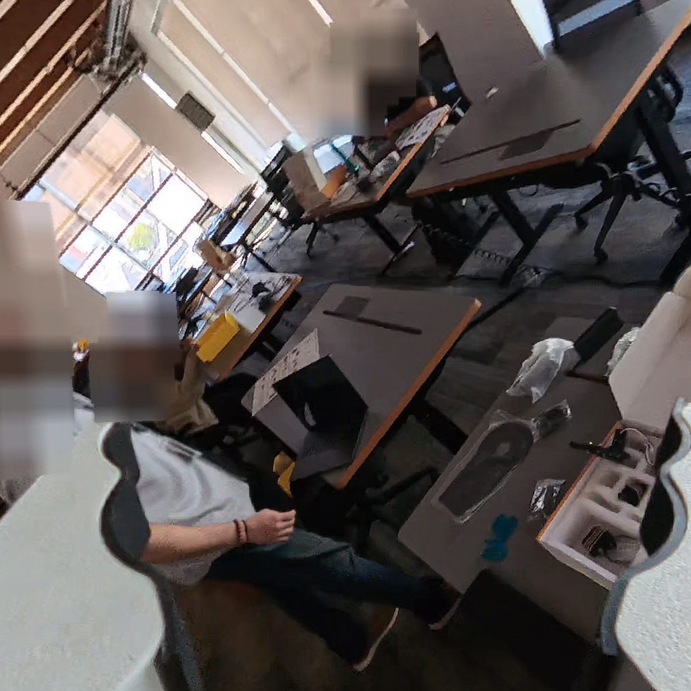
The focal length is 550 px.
| the point at (474, 226) camera depth (feet) | 12.8 |
| the point at (474, 226) to the point at (434, 221) straight line (feet) | 1.1 |
| more distant of the point at (453, 237) / the point at (443, 646) | point at (453, 237) |
| the point at (236, 440) camera distance (feet) | 13.6 |
| Distance (the point at (443, 646), the point at (236, 440)) (feet) | 8.4 |
| the point at (423, 385) vs the point at (628, 29) farther | point at (628, 29) |
